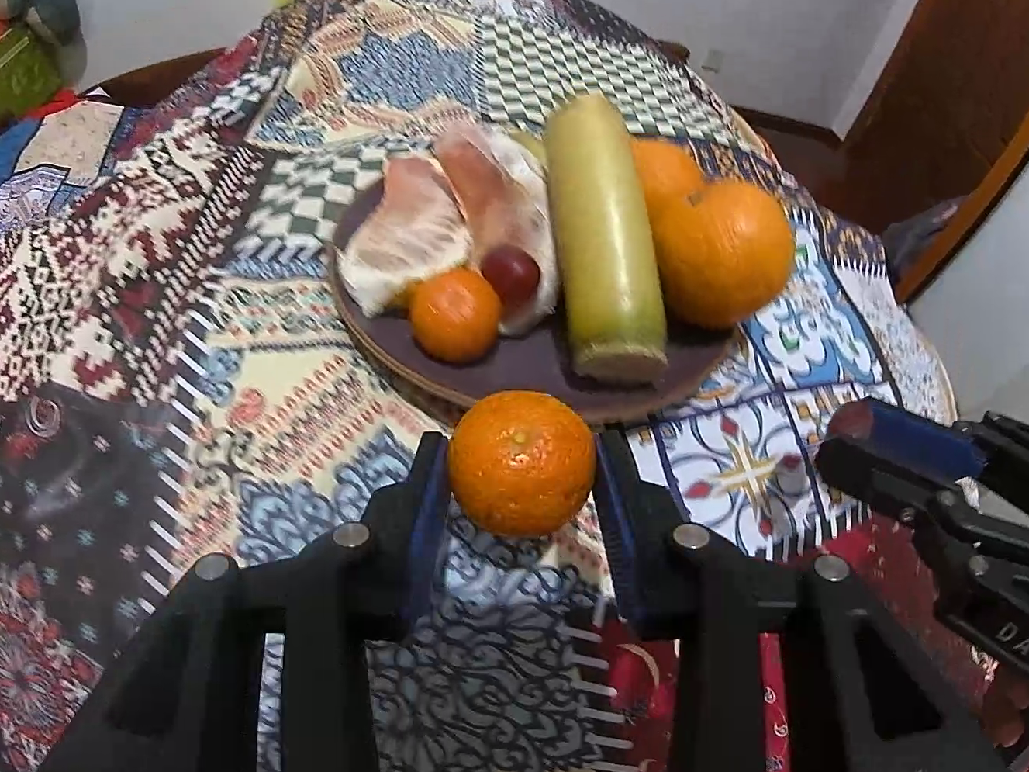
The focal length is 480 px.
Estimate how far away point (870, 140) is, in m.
1.58
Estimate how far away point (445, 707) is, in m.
0.11
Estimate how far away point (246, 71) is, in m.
0.37
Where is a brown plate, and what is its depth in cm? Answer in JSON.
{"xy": [523, 372], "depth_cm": 18.2}
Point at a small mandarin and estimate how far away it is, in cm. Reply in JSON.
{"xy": [521, 463], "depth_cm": 10.3}
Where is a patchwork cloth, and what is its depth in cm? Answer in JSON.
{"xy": [136, 306], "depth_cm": 15.7}
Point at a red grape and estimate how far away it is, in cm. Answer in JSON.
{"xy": [512, 275], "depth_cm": 17.6}
